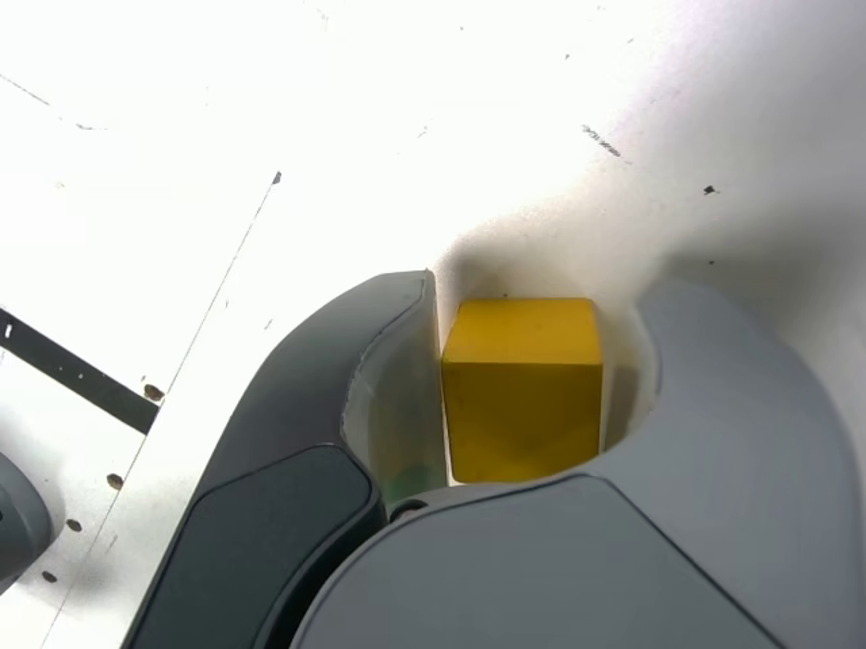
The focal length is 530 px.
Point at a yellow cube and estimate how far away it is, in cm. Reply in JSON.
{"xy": [521, 358], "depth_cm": 12.5}
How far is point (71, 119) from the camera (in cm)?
16.8
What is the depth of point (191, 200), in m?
0.173
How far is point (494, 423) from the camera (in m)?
0.129
